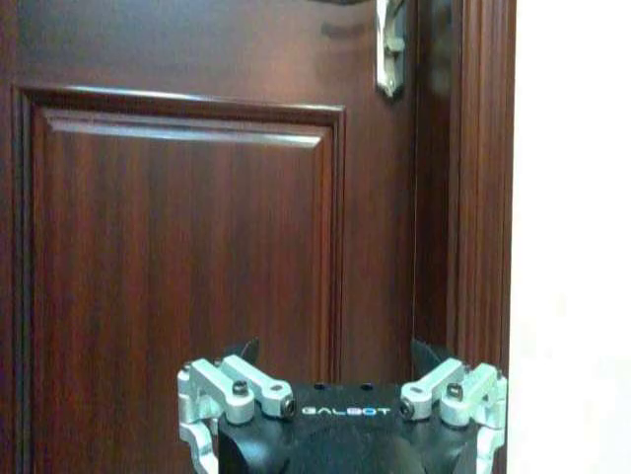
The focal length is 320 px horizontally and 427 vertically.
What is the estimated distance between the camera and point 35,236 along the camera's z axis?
438 mm

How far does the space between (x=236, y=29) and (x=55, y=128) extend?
0.889 feet

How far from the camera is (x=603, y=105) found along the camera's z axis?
434 millimetres

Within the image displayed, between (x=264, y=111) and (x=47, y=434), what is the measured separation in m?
0.466

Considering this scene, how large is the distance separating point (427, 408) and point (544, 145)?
0.422 meters

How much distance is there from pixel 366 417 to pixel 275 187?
386 millimetres

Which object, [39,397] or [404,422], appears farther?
[39,397]

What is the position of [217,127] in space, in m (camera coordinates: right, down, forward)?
(-0.153, -0.126, 0.471)

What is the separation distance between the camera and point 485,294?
39.9cm

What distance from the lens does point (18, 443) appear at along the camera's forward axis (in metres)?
0.445

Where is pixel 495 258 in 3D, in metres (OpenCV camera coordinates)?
(0.217, 0.015, 0.398)

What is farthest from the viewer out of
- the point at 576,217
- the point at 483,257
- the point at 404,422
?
the point at 576,217

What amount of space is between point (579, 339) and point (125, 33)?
70.6 centimetres

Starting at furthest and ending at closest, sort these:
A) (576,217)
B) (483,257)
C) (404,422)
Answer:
(576,217) → (483,257) → (404,422)

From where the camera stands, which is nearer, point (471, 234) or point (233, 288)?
point (471, 234)

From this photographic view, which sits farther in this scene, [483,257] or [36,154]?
[36,154]

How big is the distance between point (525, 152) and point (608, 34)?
6.66 inches

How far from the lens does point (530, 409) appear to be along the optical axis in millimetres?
432

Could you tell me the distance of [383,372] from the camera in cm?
51.2

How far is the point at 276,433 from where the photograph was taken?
118 millimetres

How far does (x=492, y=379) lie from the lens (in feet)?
0.458

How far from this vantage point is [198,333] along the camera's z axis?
477mm

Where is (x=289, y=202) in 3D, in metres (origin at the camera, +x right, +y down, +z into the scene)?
(-0.048, -0.044, 0.488)
